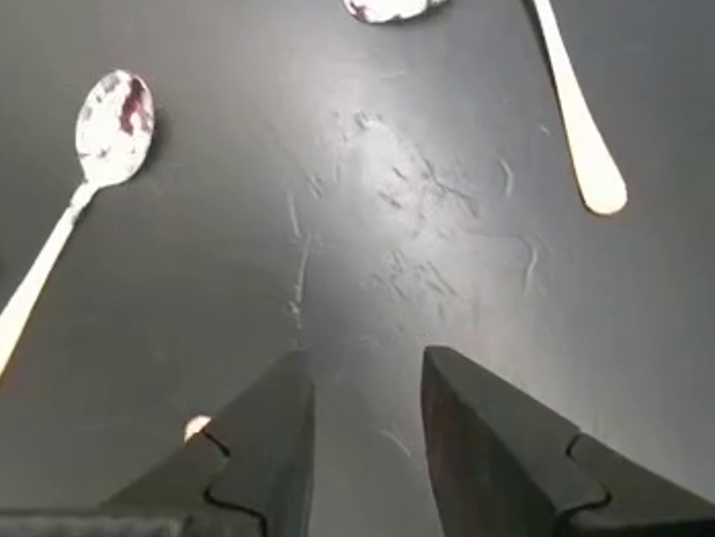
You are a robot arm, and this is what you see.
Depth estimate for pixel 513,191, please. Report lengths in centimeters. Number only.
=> 33.2
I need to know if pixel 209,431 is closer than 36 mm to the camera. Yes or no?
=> No
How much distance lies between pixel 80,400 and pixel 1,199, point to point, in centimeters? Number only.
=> 10.6
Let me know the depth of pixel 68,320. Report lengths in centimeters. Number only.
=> 31.2
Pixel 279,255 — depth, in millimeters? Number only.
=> 322
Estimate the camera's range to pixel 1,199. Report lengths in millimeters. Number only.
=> 311
